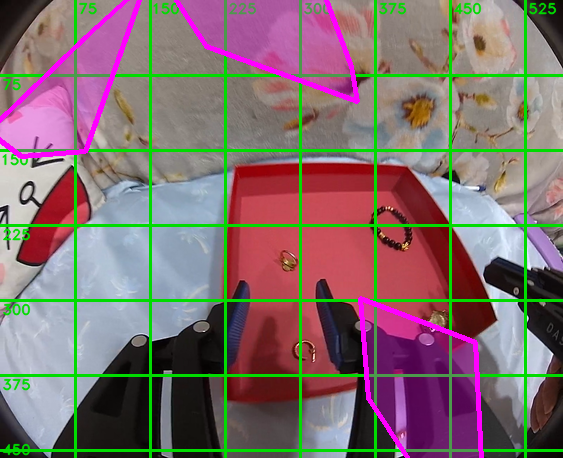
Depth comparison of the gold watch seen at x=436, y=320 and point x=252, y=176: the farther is point x=252, y=176.
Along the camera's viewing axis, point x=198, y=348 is 64 mm out.
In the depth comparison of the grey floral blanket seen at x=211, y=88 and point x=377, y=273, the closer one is point x=377, y=273.
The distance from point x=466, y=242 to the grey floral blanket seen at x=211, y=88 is 433 mm.
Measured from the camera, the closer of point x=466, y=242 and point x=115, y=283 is point x=115, y=283.
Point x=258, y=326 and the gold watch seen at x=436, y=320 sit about 169 mm from each other.
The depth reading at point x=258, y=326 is 173 mm.
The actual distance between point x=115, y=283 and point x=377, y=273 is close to 292 mm.
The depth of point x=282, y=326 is 174 mm.
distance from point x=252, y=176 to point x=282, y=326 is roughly 177 mm
